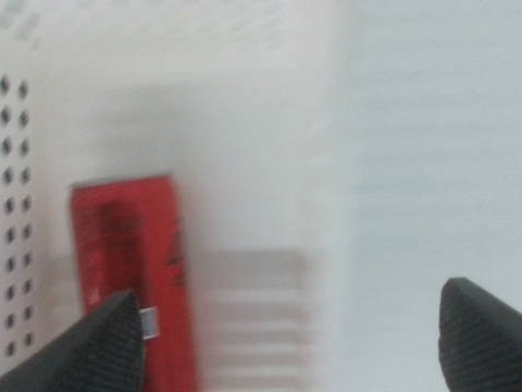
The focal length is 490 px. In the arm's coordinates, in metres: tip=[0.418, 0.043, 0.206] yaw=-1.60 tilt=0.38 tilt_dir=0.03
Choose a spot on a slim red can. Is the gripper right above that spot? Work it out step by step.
Slim red can: at (138, 272)
Spot straight below the gripper: (296, 250)
Offset right in the picture ≈ -0.073 m
Offset up in the picture ≈ -0.001 m
Picture right, in the arm's axes = (cos(yaw), sin(yaw)) = (cos(-1.60), sin(-1.60)) = (-0.029, -1.000)
Picture up, in the arm's axes = (-sin(yaw), cos(yaw)) = (1.000, -0.029)
Move = offset right × picture right + offset up × picture up = -0.073 × (-0.029, -1.000) + (-0.001) × (1.000, -0.029) = (0.001, 0.073) m
Target = tip + move = (0.418, 0.043) + (0.001, 0.073) = (0.419, 0.116) m
Length of the move = √(0.001² + 0.073²) = 0.073 m
Lined up (within 0.02 m)? 0.073 ≥ 0.02, so no
